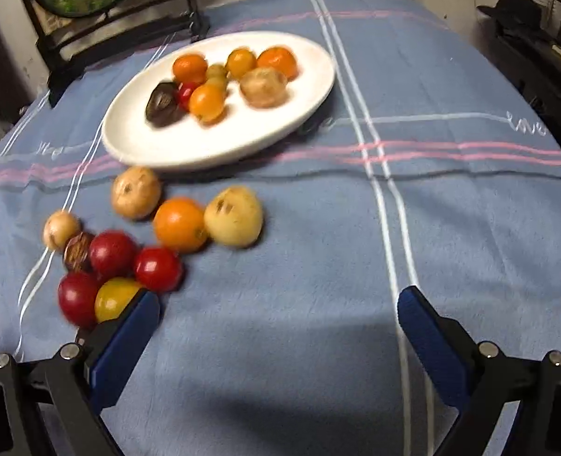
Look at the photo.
- camera to the surface at column 266, row 421 distance pls
Round it. Reply in plain English.
- Looks like 0.13 m.
- What's the distance from my viewpoint to the surface at column 211, row 152? Round it. Reply in plain English.
- Approximately 0.20 m.
- Is it the surface at column 330, row 410 or the surface at column 338, row 114 that's closer to the camera? Reply in plain English.
- The surface at column 330, row 410 is the nearer one.
- What depth would a depth sensor at the camera report for the surface at column 254, row 79? Round it. Reply in plain English.
- Around 0.25 m.
